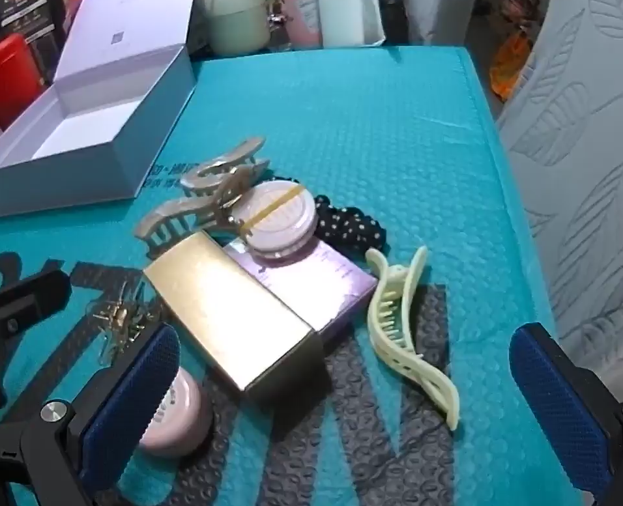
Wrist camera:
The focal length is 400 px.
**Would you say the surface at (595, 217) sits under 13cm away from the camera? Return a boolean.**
false

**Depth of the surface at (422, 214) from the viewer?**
26.3cm

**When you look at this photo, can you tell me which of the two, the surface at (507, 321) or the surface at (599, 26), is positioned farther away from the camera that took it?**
the surface at (599, 26)

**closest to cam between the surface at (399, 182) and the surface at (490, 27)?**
the surface at (399, 182)

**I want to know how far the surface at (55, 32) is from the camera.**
47.5cm

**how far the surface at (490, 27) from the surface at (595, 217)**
264.0cm

